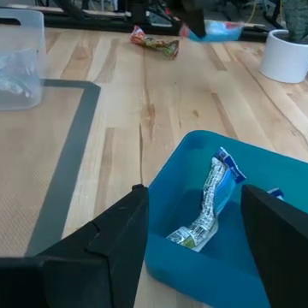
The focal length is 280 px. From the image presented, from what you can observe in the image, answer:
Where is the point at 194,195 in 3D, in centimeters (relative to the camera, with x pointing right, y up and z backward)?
(4.2, -4.2, -28.2)

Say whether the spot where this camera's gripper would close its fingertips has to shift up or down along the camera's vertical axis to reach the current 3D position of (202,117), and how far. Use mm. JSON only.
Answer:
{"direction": "up", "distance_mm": 71}

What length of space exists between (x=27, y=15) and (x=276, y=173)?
1.559 feet

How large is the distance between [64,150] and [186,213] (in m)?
0.160

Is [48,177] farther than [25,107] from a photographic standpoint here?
No

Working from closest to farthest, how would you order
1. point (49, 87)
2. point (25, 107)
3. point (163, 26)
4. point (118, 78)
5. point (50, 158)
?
point (50, 158) < point (25, 107) < point (49, 87) < point (118, 78) < point (163, 26)

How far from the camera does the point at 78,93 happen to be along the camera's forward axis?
1.433 ft

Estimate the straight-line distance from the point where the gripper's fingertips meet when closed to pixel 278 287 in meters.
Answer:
0.041

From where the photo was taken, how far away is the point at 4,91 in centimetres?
36.3

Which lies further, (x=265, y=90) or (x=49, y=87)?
(x=265, y=90)

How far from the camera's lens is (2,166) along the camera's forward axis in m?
0.304

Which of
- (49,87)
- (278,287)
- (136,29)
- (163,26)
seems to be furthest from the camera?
(163,26)

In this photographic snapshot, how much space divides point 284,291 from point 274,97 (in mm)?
457

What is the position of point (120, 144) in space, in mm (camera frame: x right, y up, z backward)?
(-41, 11, -344)

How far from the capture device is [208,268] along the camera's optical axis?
171 millimetres

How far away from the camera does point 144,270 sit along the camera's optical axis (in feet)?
0.726

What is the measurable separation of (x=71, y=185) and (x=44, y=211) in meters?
0.038

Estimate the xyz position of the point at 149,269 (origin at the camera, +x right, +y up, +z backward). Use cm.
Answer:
(-0.3, -8.8, -21.3)

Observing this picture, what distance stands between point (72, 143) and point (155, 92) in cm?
17.4

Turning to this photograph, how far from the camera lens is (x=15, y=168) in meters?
0.303

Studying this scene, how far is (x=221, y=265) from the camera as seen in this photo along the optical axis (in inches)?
6.39

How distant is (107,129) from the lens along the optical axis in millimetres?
367

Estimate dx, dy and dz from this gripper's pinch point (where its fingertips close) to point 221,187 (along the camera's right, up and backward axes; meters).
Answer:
(0.041, -0.010, -0.131)

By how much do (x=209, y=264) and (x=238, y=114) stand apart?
29.8 centimetres

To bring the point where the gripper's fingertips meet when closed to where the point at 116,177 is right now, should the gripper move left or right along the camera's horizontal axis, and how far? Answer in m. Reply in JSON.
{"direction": "left", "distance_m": 0.058}

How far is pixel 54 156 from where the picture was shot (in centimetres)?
32.2

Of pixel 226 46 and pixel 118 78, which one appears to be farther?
pixel 226 46
